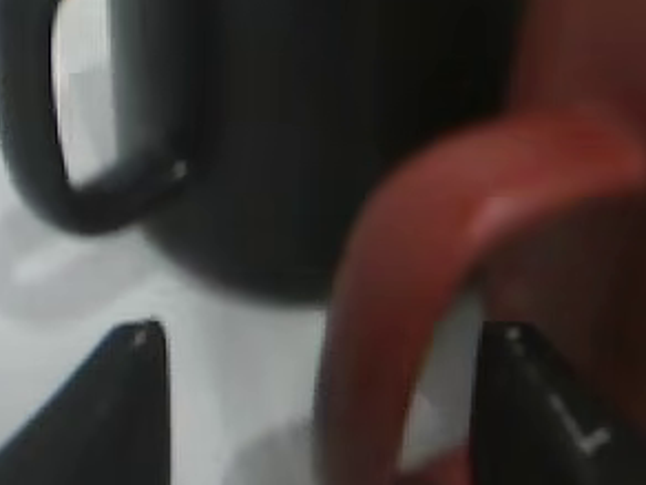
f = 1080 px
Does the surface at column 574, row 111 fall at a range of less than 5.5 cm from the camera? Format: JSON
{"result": false}

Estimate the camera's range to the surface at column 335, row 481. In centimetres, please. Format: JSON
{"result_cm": 13.0}

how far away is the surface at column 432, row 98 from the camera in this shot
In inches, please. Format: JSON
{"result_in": 7.1}

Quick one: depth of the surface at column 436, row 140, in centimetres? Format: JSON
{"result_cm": 18.4}

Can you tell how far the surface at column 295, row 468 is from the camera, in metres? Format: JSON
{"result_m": 0.172}

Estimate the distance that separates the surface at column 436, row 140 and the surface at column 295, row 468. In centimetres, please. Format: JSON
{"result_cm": 5.8}

